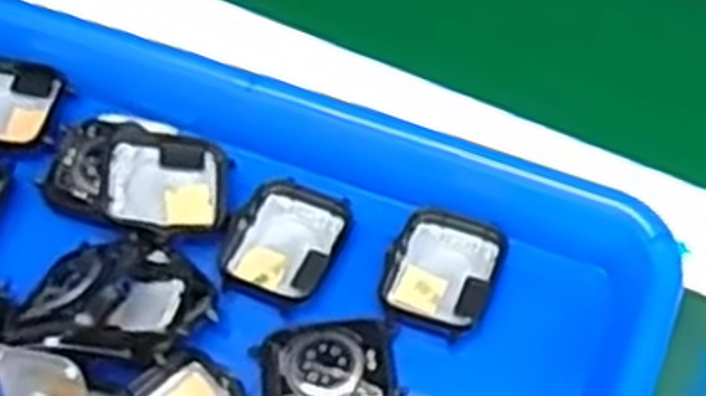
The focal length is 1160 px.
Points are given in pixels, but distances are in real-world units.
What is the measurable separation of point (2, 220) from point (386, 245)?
5.32 inches

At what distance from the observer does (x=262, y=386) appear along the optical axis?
1.263 ft

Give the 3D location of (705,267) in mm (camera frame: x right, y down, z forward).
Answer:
(126, 25, 405)

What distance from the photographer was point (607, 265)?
0.394 meters

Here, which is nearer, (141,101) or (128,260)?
(128,260)

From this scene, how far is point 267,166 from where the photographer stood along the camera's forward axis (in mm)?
429

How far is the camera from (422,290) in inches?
15.74

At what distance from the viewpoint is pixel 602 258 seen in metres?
0.396

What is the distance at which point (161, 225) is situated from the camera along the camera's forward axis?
41.1 centimetres

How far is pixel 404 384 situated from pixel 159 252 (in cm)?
10.0

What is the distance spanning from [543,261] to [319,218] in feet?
0.266

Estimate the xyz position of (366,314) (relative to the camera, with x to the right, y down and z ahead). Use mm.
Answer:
(5, 40, 397)

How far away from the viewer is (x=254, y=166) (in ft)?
1.409

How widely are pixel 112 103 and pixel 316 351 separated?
135 millimetres

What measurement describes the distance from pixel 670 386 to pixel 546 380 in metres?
0.045

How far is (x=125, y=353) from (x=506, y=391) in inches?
4.89

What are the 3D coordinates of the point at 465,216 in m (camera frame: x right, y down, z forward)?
(0.040, 0.007, 0.412)

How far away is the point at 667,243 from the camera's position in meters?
0.379

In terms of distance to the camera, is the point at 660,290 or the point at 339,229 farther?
the point at 339,229

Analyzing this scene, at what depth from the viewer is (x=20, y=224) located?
0.424 metres

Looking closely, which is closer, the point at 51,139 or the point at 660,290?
the point at 660,290
